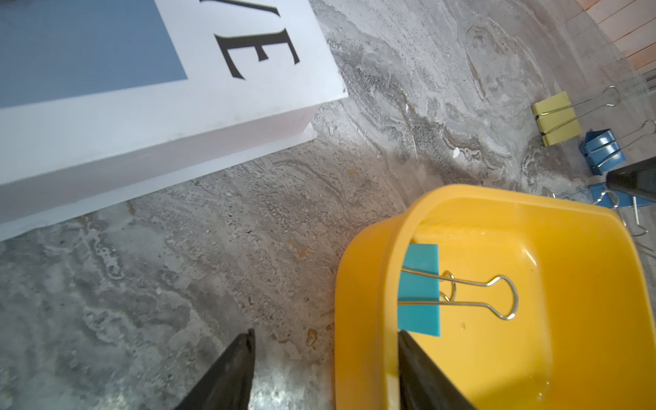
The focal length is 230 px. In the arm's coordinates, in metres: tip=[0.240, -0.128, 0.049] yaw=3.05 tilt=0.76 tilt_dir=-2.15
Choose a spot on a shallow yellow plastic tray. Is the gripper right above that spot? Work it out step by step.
Shallow yellow plastic tray: at (572, 355)
Going straight down, the gripper lands at: (298, 316)
Offset right in the image ≈ 0.233 m
Offset up in the image ≈ -0.047 m
Image right, in the arm's axes = (cos(yaw), sin(yaw)) = (cos(3.05), sin(3.05)) = (-0.996, 0.091)
Image up, in the arm's axes = (-sin(yaw), cos(yaw)) = (-0.091, -0.996)
Move = offset right · image right + offset up · image up = 0.233 · (-0.996, 0.091) + (-0.047) · (-0.091, -0.996) = (-0.228, 0.068) m
Goal = tip + move = (0.240, -0.128) + (-0.228, 0.068) = (0.012, -0.060) m
Length of the move = √((-0.228)² + 0.068²) = 0.238 m
Lined up (within 0.02 m)? 0.238 ≥ 0.02, so no
